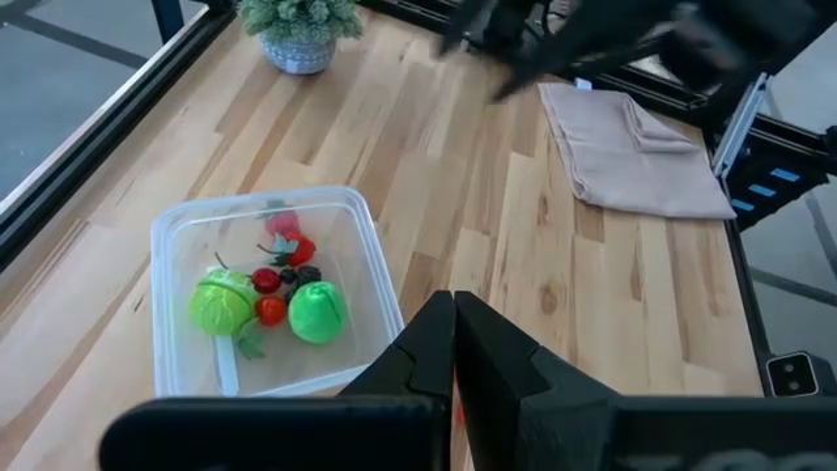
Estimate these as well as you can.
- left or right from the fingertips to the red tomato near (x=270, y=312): left
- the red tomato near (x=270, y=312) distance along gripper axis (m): 0.215
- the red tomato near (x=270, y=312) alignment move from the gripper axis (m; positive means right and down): -0.138, 0.122
